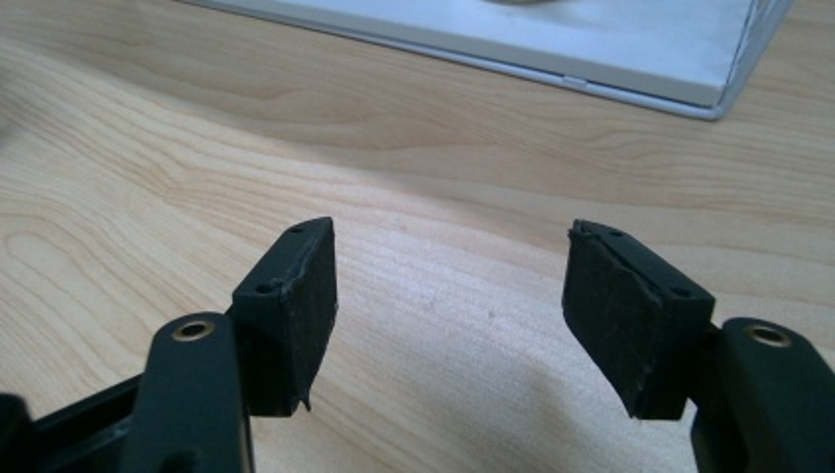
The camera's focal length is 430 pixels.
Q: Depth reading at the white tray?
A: Approximately 0.172 meters.
